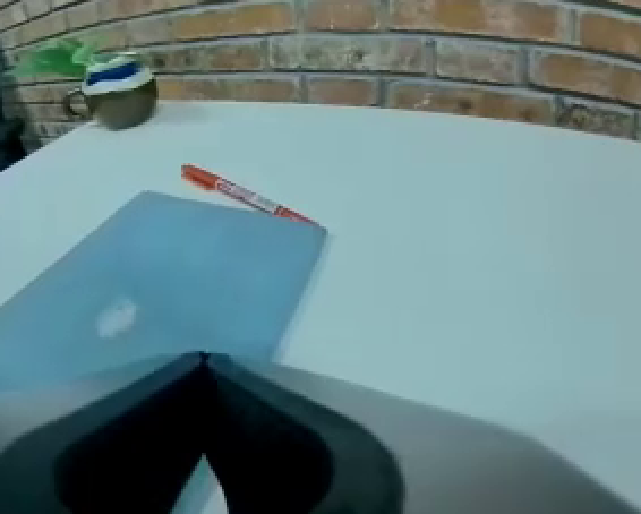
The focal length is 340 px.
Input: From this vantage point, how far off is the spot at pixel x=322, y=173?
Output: That's 28.3 cm.
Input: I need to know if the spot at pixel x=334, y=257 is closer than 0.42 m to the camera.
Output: yep
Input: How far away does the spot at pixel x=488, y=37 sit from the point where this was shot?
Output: The spot at pixel x=488, y=37 sits about 38.8 cm away.
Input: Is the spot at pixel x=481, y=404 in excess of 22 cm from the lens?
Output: nope
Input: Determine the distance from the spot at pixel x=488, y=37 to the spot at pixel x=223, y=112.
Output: About 36.0 cm.
